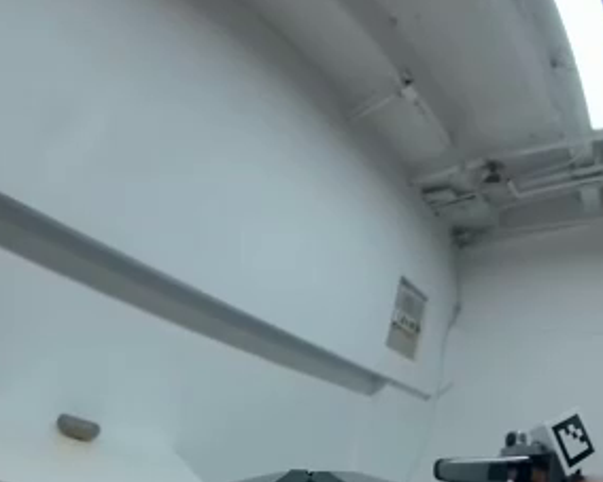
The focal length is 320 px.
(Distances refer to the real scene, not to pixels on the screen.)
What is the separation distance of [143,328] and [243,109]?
51.60 inches

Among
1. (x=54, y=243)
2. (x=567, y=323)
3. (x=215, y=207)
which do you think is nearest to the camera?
(x=54, y=243)

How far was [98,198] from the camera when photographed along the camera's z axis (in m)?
1.247

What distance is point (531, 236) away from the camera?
2.859 meters

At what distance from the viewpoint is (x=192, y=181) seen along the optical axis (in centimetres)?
154.9

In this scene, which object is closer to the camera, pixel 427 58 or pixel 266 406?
pixel 266 406

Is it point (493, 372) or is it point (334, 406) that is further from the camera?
point (493, 372)

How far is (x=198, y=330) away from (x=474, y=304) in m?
2.653

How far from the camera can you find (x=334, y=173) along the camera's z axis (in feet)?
7.334

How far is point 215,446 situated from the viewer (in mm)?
1474

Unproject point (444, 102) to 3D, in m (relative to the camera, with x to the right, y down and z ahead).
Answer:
(1.117, -1.134, 2.442)

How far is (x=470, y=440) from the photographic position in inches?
86.66

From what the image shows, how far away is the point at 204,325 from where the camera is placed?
1.623 meters

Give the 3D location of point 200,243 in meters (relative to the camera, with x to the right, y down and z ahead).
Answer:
(-0.483, 0.000, 1.517)

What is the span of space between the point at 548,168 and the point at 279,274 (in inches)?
98.13

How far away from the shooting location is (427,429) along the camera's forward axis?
2.523 m

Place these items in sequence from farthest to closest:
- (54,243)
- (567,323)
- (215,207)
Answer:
(567,323), (215,207), (54,243)

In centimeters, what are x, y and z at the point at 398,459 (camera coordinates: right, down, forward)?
(85.6, 185.1, 226.8)

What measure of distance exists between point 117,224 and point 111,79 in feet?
2.314

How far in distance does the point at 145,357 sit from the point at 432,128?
95.53 inches

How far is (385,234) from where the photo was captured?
98.53 inches

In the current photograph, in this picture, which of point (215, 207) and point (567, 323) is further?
point (567, 323)

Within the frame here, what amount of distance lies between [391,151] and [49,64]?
245.8cm
